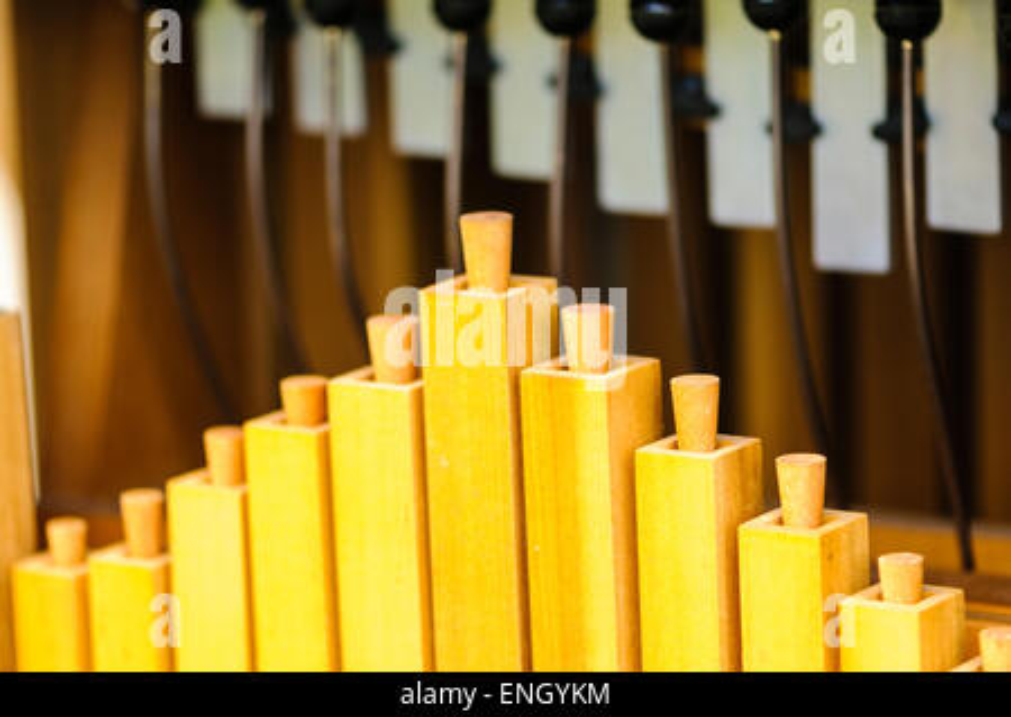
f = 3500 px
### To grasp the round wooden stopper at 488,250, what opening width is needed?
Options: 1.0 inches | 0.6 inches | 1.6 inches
0.6 inches

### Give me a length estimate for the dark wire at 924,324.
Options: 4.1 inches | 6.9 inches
6.9 inches

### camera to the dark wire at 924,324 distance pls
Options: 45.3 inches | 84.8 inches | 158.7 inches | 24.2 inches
45.3 inches

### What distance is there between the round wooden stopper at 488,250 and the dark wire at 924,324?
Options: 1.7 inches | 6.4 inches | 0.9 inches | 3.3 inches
6.4 inches

